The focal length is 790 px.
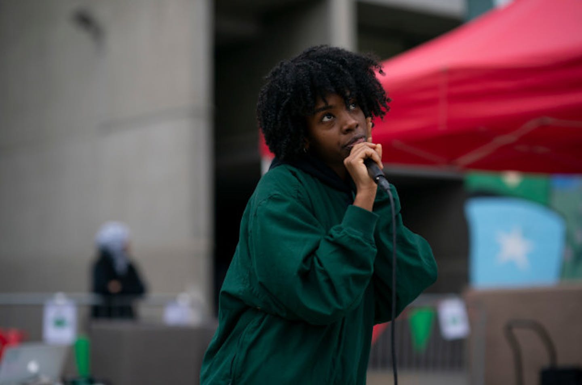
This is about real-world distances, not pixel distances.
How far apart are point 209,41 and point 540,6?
29.7ft

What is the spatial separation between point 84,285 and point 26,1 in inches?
245

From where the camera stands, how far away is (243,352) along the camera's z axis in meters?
2.14

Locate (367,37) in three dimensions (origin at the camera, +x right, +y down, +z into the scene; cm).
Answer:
(168, -340, 1736)

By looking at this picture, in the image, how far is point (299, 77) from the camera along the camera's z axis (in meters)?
2.28

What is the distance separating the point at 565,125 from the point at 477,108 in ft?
2.04

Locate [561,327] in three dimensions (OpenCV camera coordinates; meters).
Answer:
(2.45, 1.23, 7.14)

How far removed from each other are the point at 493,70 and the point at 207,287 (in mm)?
8717

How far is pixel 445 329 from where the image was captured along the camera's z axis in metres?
8.00

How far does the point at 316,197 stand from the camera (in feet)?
7.44

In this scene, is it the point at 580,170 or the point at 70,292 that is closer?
the point at 580,170

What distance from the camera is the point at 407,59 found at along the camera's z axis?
5.50m

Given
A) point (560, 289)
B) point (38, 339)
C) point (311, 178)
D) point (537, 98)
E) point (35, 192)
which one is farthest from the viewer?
point (35, 192)

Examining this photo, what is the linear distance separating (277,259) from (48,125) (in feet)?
46.3

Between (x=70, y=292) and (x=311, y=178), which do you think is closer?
(x=311, y=178)

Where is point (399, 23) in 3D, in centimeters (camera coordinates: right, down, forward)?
(222, -346, 1612)

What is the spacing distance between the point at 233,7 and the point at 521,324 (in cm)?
934

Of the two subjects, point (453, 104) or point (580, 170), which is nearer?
point (453, 104)

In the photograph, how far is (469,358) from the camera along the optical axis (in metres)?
7.89

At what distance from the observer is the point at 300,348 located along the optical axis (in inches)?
84.5

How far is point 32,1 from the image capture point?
16031mm

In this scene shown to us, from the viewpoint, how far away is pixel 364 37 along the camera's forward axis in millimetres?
17297

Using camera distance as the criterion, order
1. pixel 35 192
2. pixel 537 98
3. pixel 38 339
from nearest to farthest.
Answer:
pixel 537 98 < pixel 38 339 < pixel 35 192
